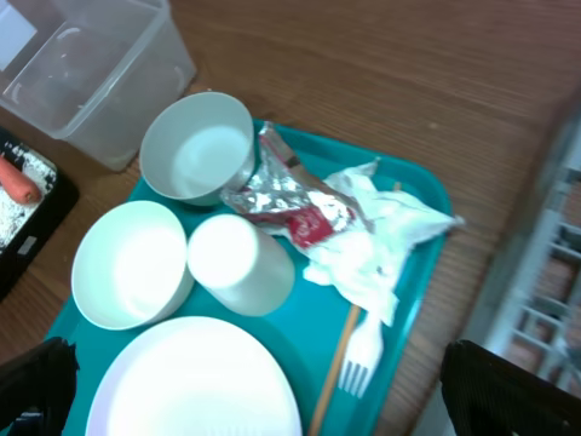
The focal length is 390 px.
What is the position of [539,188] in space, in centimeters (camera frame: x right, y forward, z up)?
(16.8, 27.9, 2.0)

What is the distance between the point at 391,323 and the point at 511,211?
13.8cm

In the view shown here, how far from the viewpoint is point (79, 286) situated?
346mm

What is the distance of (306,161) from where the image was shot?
1.288ft

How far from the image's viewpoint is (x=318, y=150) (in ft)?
1.268

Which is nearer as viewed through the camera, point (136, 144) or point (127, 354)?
point (127, 354)

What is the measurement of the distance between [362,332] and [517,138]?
0.219 m

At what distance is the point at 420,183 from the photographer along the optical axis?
1.145ft

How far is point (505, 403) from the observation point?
7.6cm

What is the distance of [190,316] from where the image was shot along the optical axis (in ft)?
1.096

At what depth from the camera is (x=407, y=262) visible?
0.333 metres

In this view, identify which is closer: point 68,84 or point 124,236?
point 124,236

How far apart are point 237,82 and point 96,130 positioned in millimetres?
170

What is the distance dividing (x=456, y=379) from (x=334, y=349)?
0.789ft

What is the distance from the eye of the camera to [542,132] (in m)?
0.357

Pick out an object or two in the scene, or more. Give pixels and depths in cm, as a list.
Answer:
- foil wrapper (291,199): 31.8 cm
- fork (360,351): 30.9 cm
- crumpled napkin (377,236): 31.9 cm

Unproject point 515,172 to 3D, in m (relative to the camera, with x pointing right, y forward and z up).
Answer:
(0.190, 0.349, 0.039)
